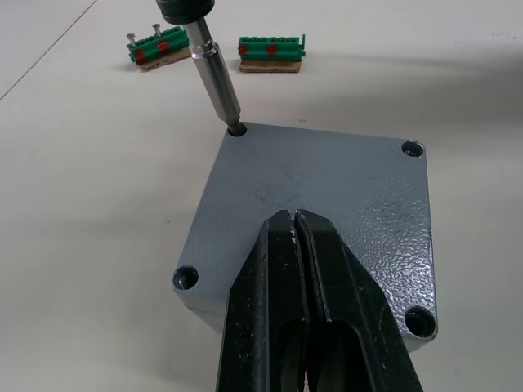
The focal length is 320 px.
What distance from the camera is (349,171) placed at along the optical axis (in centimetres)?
11.5

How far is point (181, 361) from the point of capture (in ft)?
0.441

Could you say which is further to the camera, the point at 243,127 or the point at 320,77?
the point at 320,77

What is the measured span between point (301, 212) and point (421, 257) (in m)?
0.039

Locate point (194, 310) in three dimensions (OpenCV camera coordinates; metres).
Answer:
(-0.022, 0.038, 0.106)

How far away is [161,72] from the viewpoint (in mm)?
247

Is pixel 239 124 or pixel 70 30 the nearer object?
pixel 239 124

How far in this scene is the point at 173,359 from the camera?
5.31 inches

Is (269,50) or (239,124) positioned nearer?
(239,124)

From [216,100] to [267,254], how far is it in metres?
0.061

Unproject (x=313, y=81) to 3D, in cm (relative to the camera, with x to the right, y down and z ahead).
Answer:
(3.7, -8.1, 22.8)

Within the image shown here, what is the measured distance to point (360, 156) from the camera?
0.118m

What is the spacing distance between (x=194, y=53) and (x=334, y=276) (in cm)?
7.9

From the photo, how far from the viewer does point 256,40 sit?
0.761ft

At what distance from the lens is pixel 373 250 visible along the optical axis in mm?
98

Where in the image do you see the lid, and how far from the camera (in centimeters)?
(327, 208), 10.7 centimeters

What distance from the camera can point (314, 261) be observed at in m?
0.071

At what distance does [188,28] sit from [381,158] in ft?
0.256
